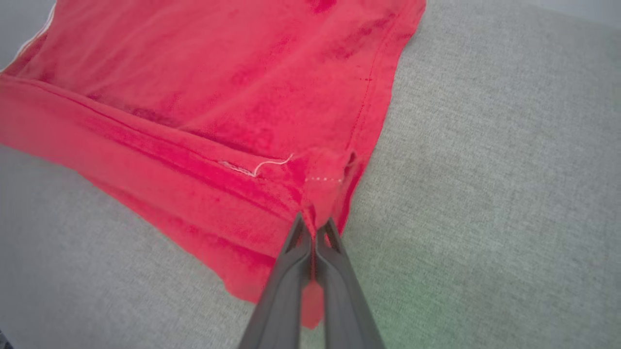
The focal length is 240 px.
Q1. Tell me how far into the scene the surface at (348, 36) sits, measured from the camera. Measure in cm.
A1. Roughly 17.8 centimeters

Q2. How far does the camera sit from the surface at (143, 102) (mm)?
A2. Roughly 189 millimeters

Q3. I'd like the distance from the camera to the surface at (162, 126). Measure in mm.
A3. Roughly 174 millimeters

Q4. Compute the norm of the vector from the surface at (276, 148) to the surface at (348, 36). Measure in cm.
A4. Roughly 10.1 centimeters

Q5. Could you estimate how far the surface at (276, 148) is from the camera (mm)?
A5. Roughly 162 millimeters

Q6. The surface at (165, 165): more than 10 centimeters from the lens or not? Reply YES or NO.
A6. YES

